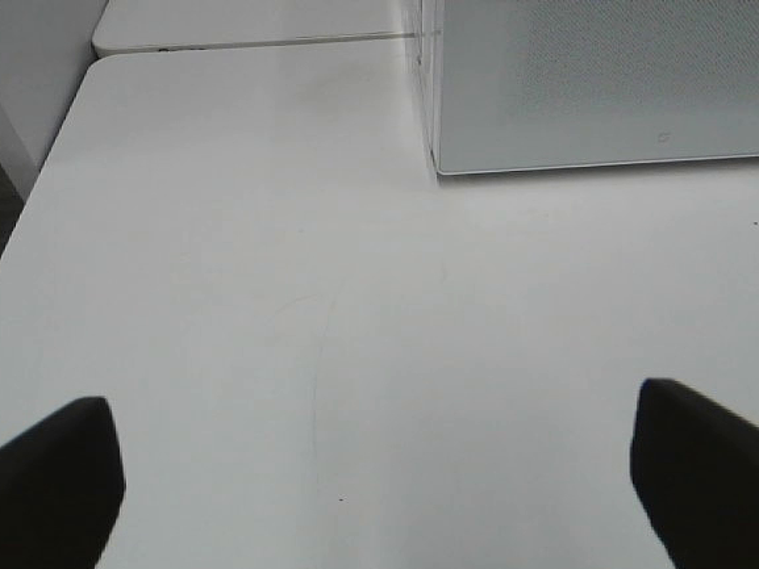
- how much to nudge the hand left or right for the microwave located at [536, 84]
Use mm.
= right 118
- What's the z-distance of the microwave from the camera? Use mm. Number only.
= 464
